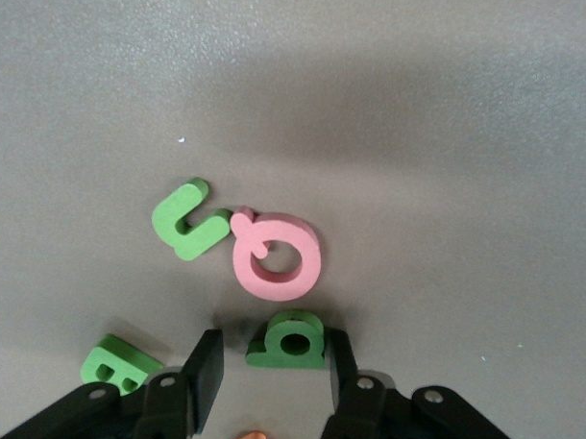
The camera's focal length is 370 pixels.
Prompt: Depth reading at point (203, 74)?
Response: approximately 12.1 centimeters

Prompt: The pink letter at (274, 257) — depth?
Response: approximately 14.2 centimeters

Prompt: What's the distance from my viewpoint to point (297, 357)?
Response: approximately 14.9 centimeters

Prompt: Is point (320, 364) or point (132, 402) the nearer one?
Response: point (132, 402)

Prompt: So how far is point (161, 229) from the pink letter at (274, 257)?
Response: approximately 4.2 centimeters

Prompt: hey which is further back, point (462, 170) or point (315, 335)
Response: point (315, 335)

Prompt: Taking depth into account, what's the distance between point (315, 335) and point (297, 357)?
Response: approximately 1.3 centimeters

Prompt: I'd like the distance from the camera to point (161, 229).
Response: approximately 13.3 centimeters

